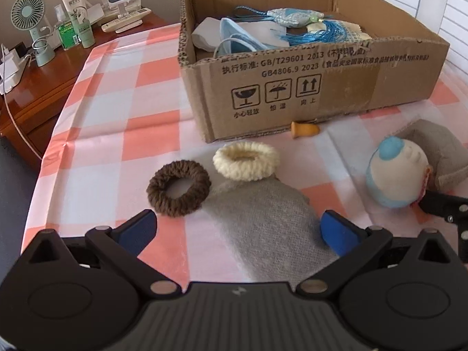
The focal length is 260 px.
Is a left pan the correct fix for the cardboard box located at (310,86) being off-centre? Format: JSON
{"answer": "no"}
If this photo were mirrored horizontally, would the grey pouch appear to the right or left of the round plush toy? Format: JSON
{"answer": "right"}
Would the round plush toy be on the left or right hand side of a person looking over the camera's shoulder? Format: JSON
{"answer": "right"}
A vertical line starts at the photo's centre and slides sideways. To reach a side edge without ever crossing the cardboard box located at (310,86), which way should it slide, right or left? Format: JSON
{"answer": "left"}
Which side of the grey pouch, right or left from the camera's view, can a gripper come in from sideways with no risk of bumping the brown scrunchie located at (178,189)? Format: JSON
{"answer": "right"}
